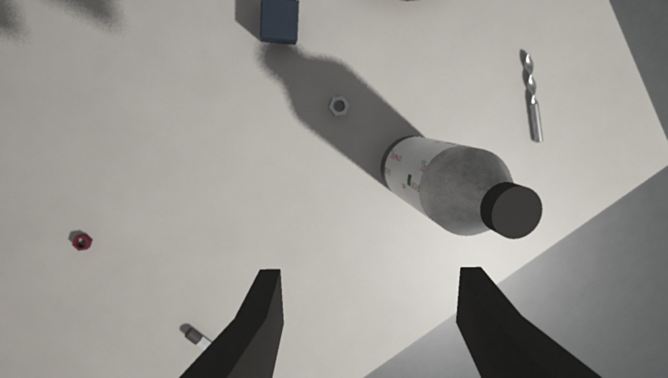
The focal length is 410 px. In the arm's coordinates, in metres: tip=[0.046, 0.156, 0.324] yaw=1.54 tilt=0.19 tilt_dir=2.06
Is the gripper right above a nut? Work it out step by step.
Nut: pixel (343, 110)
Going straight down, the gripper lands at: (309, 181)
Gap right in the image ≈ 0.031 m
Gap up in the image ≈ 0.064 m
Image right, in the arm's axes = (cos(yaw), sin(yaw)) = (cos(1.54), sin(1.54)) = (0.031, 1.000)
Image up, in the arm's axes = (-sin(yaw), cos(yaw)) = (-1.000, 0.031)
Move = gap right · image right + gap up · image up = 0.031 · (0.031, 1.000) + 0.064 · (-1.000, 0.031) = (-0.063, 0.033) m
New position = tip + move = (0.046, 0.156) + (-0.063, 0.033) = (-0.017, 0.189) m
Distance to move = √((-0.063)² + 0.033²) = 0.071 m
Lined up (within 0.02 m)? 0.071 ≥ 0.02, so no
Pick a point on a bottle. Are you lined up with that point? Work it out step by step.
Bottle: pixel (460, 187)
Going straight down, the gripper lands at: (309, 181)
Gap right in the image ≈ 0.080 m
Gap up in the image ≈ 0.018 m
Image right, in the arm's axes = (cos(yaw), sin(yaw)) = (cos(1.54), sin(1.54)) = (0.031, 1.000)
Image up, in the arm's axes = (-sin(yaw), cos(yaw)) = (-1.000, 0.031)
Move = gap right · image right + gap up · image up = 0.080 · (0.031, 1.000) + 0.018 · (-1.000, 0.031) = (-0.016, 0.081) m
New position = tip + move = (0.046, 0.156) + (-0.016, 0.081) = (0.030, 0.237) m
Distance to move = √((-0.016)² + 0.081²) = 0.083 m
Lined up (within 0.02 m)? 0.083 ≥ 0.02, so no
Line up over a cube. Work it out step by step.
Cube: pixel (279, 21)
Going straight down, the gripper lands at: (309, 181)
Gap right in the image ≈ -0.022 m
Gap up in the image ≈ 0.134 m
Image right, in the arm's axes = (cos(yaw), sin(yaw)) = (cos(1.54), sin(1.54)) = (0.031, 1.000)
Image up, in the arm's axes = (-sin(yaw), cos(yaw)) = (-1.000, 0.031)
Move = gap right · image right + gap up · image up = -0.022 · (0.031, 1.000) + 0.134 · (-1.000, 0.031) = (-0.135, -0.018) m
New position = tip + move = (0.046, 0.156) + (-0.135, -0.018) = (-0.089, 0.138) m
Distance to move = √((-0.135)² + (-0.018)²) = 0.136 m
Lined up before moving (within 0.02 m)? 0.136 ≥ 0.02, so no
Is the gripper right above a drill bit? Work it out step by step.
Drill bit: pixel (533, 101)
Going straight down, the gripper lands at: (309, 181)
Gap right in the image ≈ 0.217 m
Gap up in the image ≈ 0.069 m
Image right, in the arm's axes = (cos(yaw), sin(yaw)) = (cos(1.54), sin(1.54)) = (0.031, 1.000)
Image up, in the arm's axes = (-sin(yaw), cos(yaw)) = (-1.000, 0.031)
Move = gap right · image right + gap up · image up = 0.217 · (0.031, 1.000) + 0.069 · (-1.000, 0.031) = (-0.062, 0.219) m
New position = tip + move = (0.046, 0.156) + (-0.062, 0.219) = (-0.016, 0.375) m
Distance to move = √((-0.062)² + 0.219²) = 0.228 m
Lined up (within 0.02 m)? 0.228 ≥ 0.02, so no
